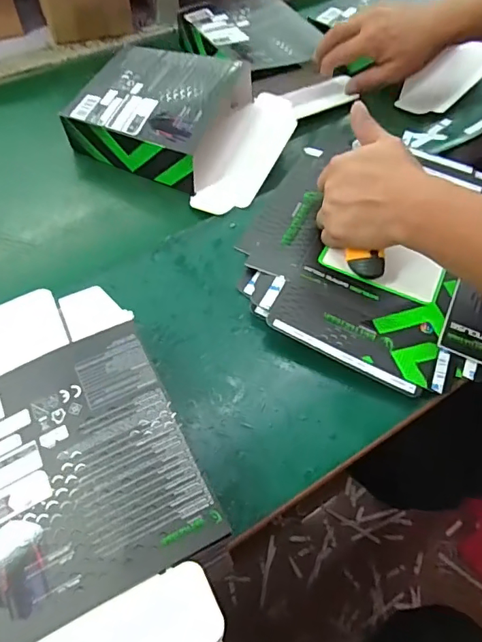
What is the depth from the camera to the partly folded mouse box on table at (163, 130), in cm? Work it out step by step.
Edge pixels: (95, 75), (276, 162)
True size across the line of sight: about 24.8 cm
Apparent size = sqrt((276 - 95)^2 + (162 - 75)^2) = 201 px
Focal length: about 500 px
Distance = focal length * true size / apparent size = 500 * 24.8 / 201 = 61.7 cm
